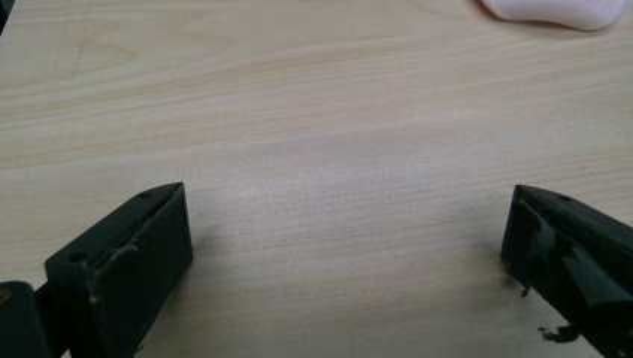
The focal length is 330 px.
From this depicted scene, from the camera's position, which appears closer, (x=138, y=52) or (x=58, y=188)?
(x=58, y=188)

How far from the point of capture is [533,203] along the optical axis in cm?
7.6

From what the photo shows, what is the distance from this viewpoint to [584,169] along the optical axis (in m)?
0.108

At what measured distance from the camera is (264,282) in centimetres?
9.3

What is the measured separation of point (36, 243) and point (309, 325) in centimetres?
8.8

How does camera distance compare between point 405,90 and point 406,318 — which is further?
point 405,90

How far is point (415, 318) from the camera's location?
0.292 ft

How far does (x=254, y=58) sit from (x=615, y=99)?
140 millimetres

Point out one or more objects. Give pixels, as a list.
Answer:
- sock (556, 11)

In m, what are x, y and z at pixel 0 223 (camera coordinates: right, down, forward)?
(-0.101, 0.014, 0.103)

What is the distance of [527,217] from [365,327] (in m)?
0.050

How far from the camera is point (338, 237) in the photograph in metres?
0.099

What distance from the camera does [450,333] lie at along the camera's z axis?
0.088 metres

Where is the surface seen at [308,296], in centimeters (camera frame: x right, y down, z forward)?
(-0.2, 3.3, 9.1)

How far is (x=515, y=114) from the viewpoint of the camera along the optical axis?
118 mm

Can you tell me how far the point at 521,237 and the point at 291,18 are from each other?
0.124m

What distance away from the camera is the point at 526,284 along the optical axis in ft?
0.255

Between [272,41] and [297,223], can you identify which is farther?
[272,41]
